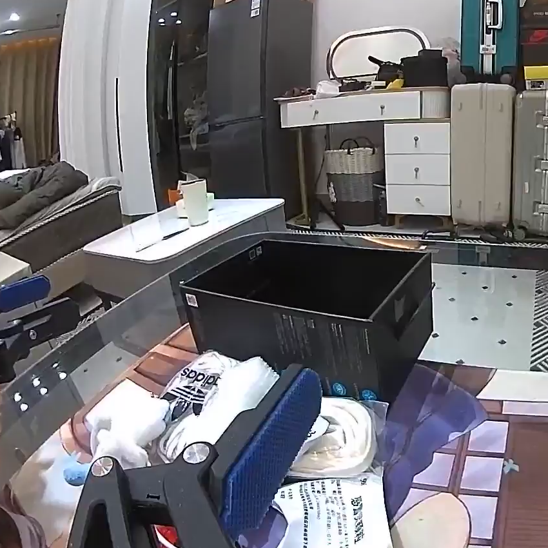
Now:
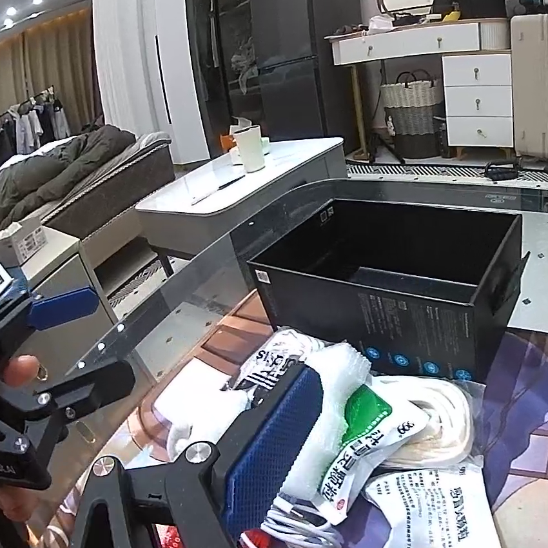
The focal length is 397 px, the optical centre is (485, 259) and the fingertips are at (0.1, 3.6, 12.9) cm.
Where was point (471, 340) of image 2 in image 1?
[373, 358]
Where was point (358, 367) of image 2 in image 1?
[269, 379]
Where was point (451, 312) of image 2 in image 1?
[353, 329]
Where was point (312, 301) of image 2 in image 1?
[235, 325]
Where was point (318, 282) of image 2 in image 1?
[238, 304]
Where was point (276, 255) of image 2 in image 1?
[205, 283]
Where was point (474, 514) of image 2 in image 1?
[371, 519]
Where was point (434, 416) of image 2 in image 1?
[338, 430]
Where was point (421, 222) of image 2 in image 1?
[341, 261]
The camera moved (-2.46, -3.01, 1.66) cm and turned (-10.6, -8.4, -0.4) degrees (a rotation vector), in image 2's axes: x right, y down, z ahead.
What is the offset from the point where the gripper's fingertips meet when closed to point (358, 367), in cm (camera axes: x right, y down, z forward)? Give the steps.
In image 1: (269, 379)
Lens distortion: too large to triangulate
Depth ≈ 21.0 cm
Right of the camera ≈ -7.1 cm
Down from the camera ≈ 6.1 cm
Offset = (right, down, depth) − fingertips = (-7.1, 6.1, 21.0) − (0.1, 3.6, 12.9) = (-7.2, 2.5, 8.1) cm
Between the fingers? no
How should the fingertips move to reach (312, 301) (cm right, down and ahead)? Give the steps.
In image 1: (235, 325)
Lens distortion: too large to triangulate
Depth ≈ 24.4 cm
Right of the camera ≈ -11.4 cm
Down from the camera ≈ 2.8 cm
Offset = (right, down, depth) − fingertips = (-11.4, 2.8, 24.4) − (0.1, 3.6, 12.9) = (-11.5, -0.8, 11.5) cm
Between the fingers? no
